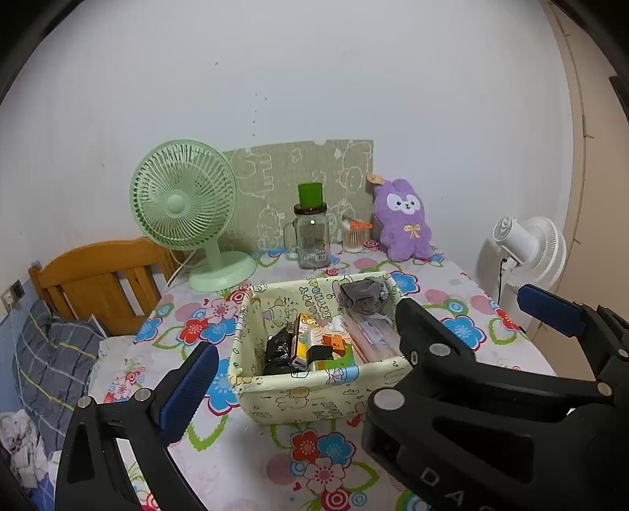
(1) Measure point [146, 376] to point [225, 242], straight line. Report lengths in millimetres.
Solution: 436 millimetres
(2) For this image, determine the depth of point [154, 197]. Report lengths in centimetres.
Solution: 34.3 centimetres
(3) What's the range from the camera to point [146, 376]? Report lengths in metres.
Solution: 0.287 metres
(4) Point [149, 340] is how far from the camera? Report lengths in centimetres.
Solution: 35.9 centimetres
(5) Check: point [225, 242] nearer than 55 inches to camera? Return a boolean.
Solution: True
